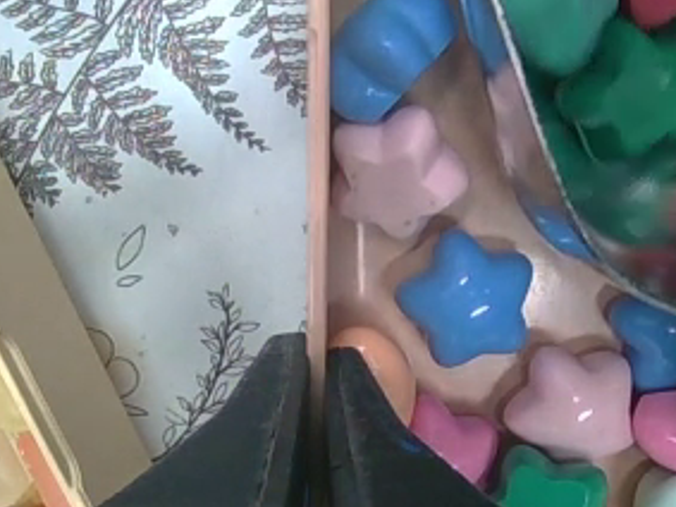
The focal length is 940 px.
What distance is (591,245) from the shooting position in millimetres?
139

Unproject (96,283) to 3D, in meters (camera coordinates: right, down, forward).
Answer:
(-0.045, 0.006, 0.173)

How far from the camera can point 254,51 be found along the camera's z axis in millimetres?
166

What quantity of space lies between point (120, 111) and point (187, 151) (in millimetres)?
14

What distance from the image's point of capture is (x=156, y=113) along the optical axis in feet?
0.55

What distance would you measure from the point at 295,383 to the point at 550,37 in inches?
2.45

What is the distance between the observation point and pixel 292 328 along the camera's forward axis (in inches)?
6.95

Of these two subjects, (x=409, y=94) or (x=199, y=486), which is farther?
(x=409, y=94)

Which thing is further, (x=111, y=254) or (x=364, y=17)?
(x=111, y=254)

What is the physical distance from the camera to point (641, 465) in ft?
0.55

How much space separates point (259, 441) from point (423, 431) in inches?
2.38

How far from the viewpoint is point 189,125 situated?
0.17 m

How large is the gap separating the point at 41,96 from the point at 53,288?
35 mm

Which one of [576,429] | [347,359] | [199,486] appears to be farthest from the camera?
[576,429]

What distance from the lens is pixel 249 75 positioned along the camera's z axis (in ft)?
0.55

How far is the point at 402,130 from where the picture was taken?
146 millimetres

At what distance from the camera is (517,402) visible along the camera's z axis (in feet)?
0.53

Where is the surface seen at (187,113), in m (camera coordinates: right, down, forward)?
(-0.027, -0.025, 0.168)

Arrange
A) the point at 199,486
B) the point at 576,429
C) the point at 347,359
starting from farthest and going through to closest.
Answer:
the point at 576,429 → the point at 347,359 → the point at 199,486

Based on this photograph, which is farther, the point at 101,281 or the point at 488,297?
the point at 101,281

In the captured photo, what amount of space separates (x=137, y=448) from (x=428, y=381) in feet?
0.17

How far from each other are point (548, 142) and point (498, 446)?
0.06 m

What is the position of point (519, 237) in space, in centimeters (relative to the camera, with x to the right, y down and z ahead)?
(3.1, -0.3, 16.0)
